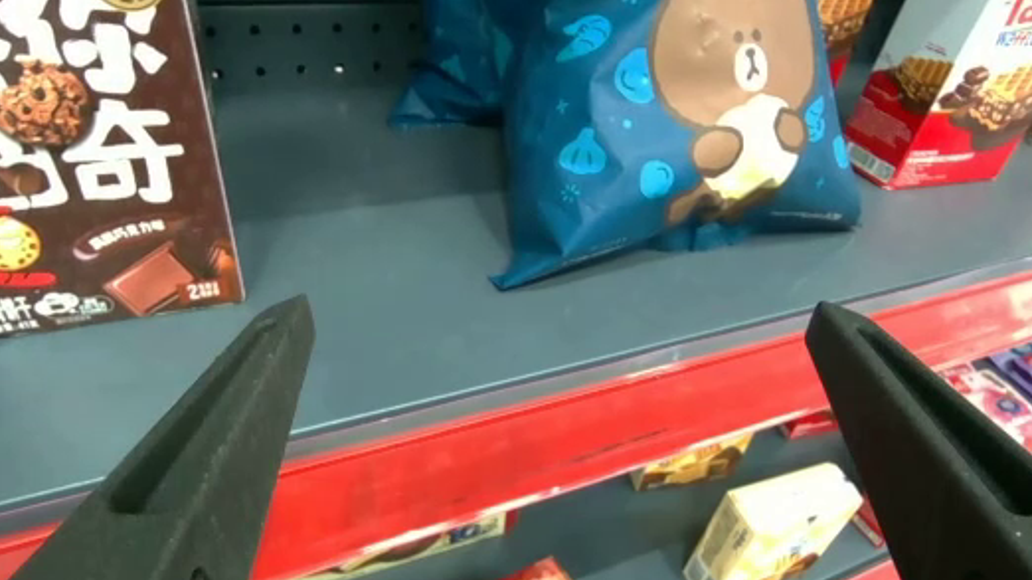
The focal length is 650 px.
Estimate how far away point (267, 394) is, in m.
0.101
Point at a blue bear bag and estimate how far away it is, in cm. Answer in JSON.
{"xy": [683, 121], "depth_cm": 26.0}
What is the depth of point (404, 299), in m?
0.266
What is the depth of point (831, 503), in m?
0.594
